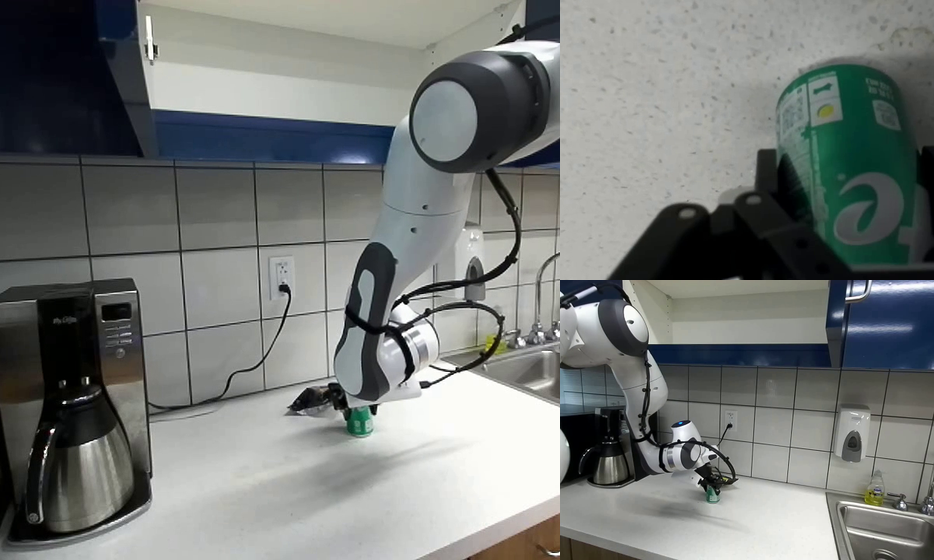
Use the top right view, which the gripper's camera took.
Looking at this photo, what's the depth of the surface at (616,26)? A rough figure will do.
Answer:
0.18 m
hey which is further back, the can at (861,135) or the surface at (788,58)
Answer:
the surface at (788,58)
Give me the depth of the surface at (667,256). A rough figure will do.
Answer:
0.10 m
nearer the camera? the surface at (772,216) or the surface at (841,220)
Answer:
the surface at (772,216)
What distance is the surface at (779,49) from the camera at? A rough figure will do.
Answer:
0.18 m
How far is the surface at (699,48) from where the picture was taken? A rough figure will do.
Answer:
0.18 m
